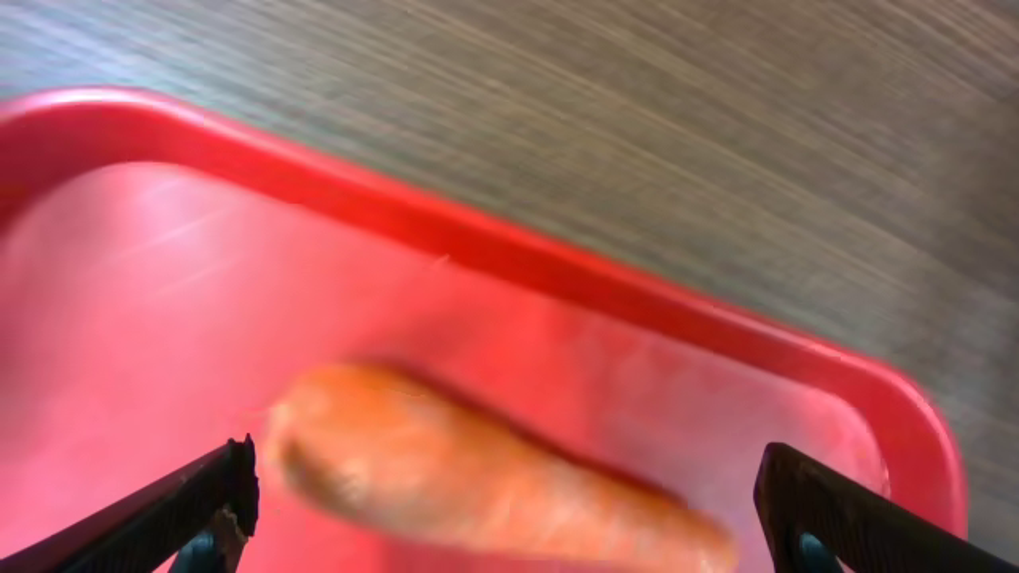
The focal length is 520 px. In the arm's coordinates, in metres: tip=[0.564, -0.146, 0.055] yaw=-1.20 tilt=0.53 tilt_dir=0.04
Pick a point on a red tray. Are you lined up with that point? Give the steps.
Red tray: at (145, 239)
Where the gripper would land: (476, 422)
Error right in the image ~ -0.087 m
Error up in the image ~ 0.048 m
Image right, in the arm's axes = (cos(yaw), sin(yaw)) = (cos(-1.20), sin(-1.20)) = (0.362, -0.932)
Image up, in the arm's axes = (-sin(yaw), cos(yaw)) = (0.932, 0.362)
Move = error right * image right + error up * image up = -0.087 * (0.362, -0.932) + 0.048 * (0.932, 0.362) = (0.013, 0.098) m
Target = tip + move = (0.564, -0.146) + (0.013, 0.098) = (0.577, -0.048) m
Length of the move = sqrt(0.013**2 + 0.098**2) = 0.099 m
Lined up (within 0.02 m)? 0.099 >= 0.02, so no
